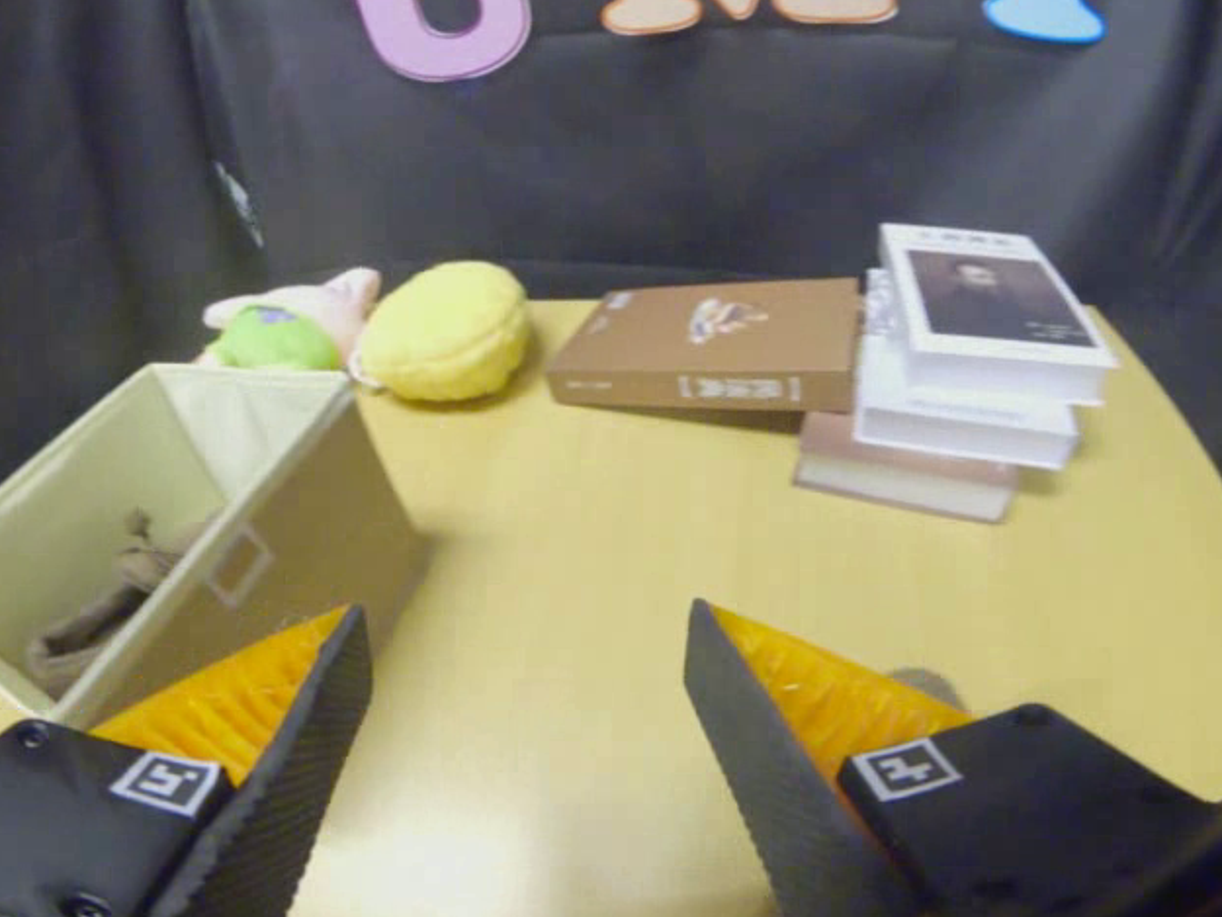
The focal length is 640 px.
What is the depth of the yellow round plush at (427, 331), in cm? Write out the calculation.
Actual size ~ 16.2 cm
Opposite edges: (364, 331), (530, 331)
Apparent size = 530 - 364 = 166 px
Distance from the camera = focal length * actual size / apparent size = 640 * 16.2 / 166 = 62.5 cm
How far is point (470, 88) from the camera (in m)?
0.825
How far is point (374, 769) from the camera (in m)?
0.304
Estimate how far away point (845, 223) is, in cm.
75.7
